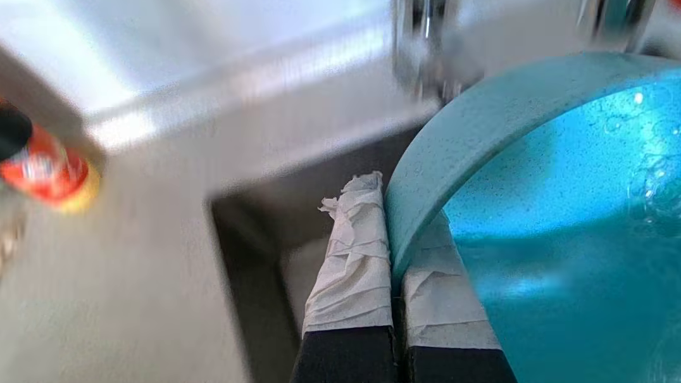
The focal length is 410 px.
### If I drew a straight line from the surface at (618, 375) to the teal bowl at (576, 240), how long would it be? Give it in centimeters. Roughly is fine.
Around 5 centimeters.

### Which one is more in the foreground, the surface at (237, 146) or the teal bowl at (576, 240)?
The teal bowl at (576, 240) is in front.

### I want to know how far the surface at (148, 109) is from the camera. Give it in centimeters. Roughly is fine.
That's 45 centimeters.

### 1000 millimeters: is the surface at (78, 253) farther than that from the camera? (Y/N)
N

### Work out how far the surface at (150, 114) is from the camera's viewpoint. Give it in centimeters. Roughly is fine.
Estimated at 45 centimeters.

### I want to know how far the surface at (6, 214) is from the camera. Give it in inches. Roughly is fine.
It's about 17 inches away.

